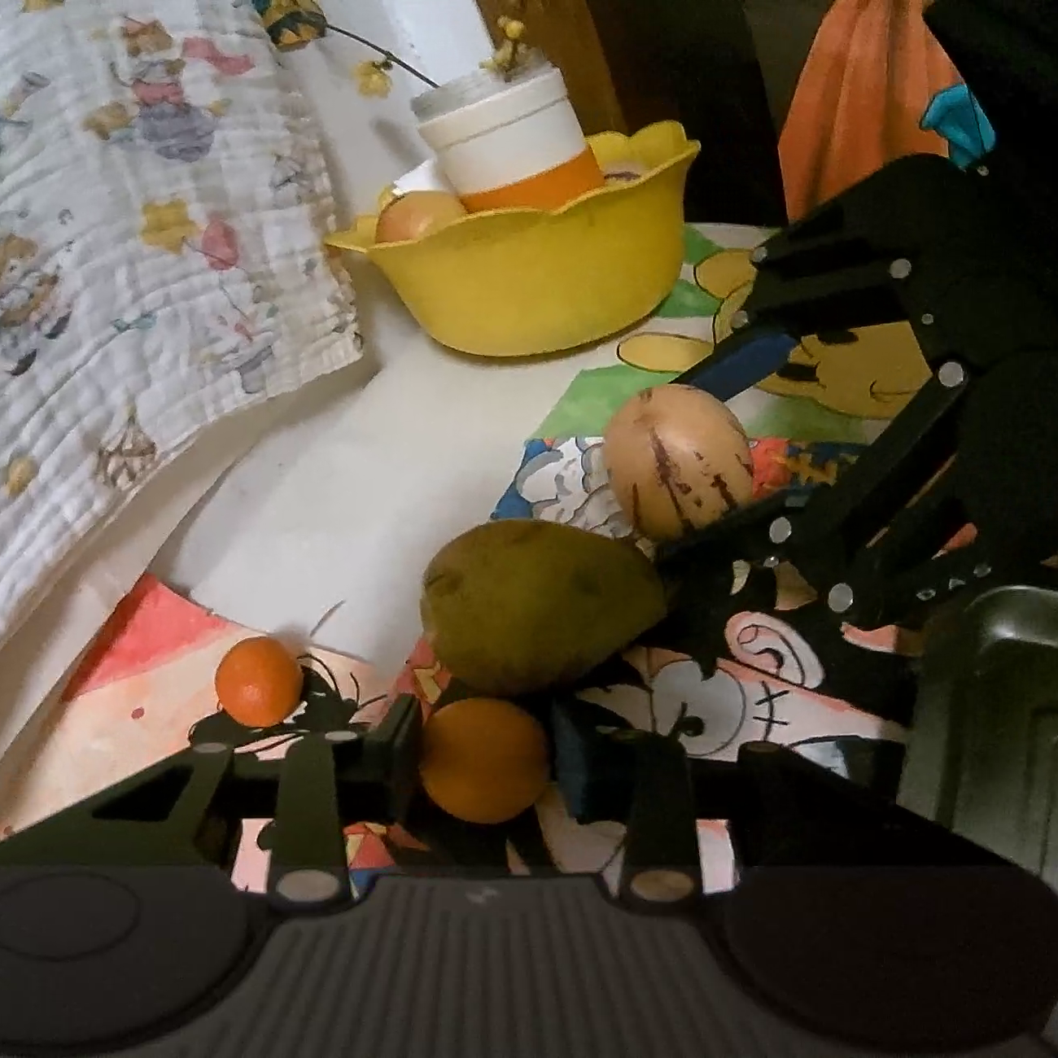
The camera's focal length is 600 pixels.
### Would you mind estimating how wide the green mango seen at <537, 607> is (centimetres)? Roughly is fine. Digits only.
6

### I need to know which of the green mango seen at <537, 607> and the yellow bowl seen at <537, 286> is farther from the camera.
yellow bowl

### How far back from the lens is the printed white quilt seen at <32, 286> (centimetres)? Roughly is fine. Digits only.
17

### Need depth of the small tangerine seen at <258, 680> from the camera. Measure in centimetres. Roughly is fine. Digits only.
20

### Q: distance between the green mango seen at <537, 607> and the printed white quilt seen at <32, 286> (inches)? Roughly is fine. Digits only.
9

